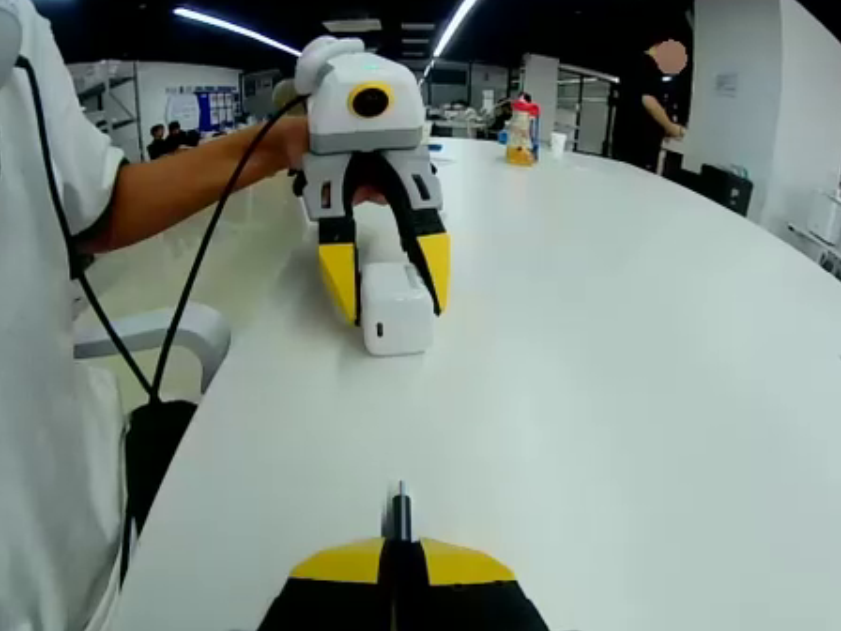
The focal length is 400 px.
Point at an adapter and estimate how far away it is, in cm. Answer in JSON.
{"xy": [393, 303], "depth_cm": 20.1}
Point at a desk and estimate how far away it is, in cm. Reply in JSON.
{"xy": [680, 382], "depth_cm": 19.6}
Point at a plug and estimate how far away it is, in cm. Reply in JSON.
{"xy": [395, 515], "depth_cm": 13.3}
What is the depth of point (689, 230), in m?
0.52
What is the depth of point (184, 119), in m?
4.81
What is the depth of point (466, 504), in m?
0.14
